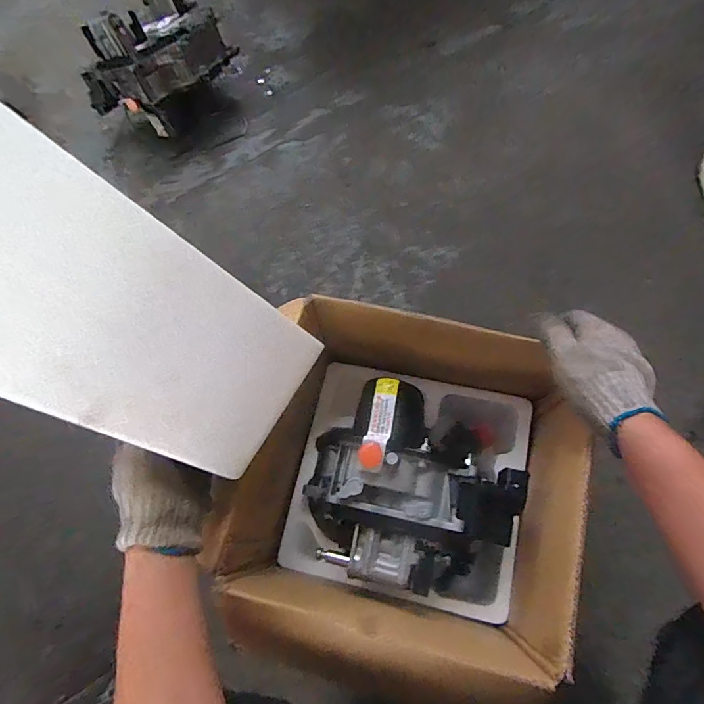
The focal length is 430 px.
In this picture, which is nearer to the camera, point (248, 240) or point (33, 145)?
point (33, 145)

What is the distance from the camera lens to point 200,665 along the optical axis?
0.312 metres

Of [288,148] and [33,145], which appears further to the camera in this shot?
[288,148]

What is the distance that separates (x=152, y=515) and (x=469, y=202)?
0.750m

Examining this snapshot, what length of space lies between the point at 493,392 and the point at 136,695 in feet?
1.569

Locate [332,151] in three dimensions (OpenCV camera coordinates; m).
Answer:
(-0.041, -0.421, 0.946)

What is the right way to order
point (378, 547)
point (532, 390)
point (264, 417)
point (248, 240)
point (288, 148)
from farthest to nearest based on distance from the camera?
point (288, 148) > point (248, 240) > point (532, 390) > point (378, 547) > point (264, 417)

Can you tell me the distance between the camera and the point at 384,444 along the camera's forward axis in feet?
1.471

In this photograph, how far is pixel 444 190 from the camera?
0.852m

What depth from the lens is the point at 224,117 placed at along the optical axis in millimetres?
1017

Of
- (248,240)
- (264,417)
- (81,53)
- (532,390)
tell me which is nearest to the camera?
(264,417)

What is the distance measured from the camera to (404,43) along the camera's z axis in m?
1.083

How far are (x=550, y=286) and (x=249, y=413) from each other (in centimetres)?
64.6

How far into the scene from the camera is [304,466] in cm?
56.9

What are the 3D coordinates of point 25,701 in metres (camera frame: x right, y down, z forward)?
(-0.540, 0.580, 0.696)

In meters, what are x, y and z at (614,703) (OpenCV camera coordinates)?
(0.339, 0.455, 0.527)

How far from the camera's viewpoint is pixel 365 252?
2.775 feet

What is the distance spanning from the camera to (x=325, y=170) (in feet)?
3.025

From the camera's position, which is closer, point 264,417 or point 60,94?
point 264,417

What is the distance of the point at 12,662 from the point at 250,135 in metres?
1.087

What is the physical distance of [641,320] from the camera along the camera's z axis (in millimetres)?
740

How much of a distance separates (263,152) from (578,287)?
70.3 cm

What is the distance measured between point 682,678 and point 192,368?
1.550 ft
